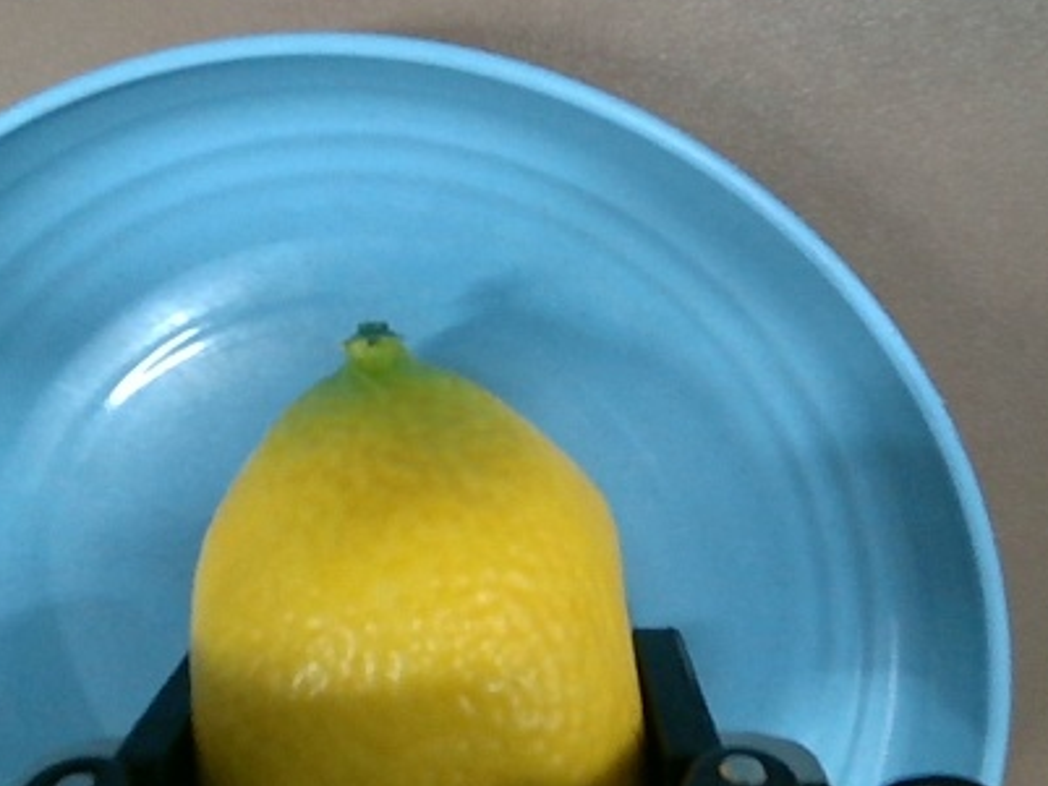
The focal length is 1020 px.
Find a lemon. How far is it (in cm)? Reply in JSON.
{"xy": [416, 701], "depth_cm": 11.0}
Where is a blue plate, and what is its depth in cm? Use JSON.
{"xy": [6, 411], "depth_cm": 16.4}
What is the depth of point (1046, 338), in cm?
16.4
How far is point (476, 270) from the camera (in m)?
0.157
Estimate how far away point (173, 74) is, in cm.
13.7
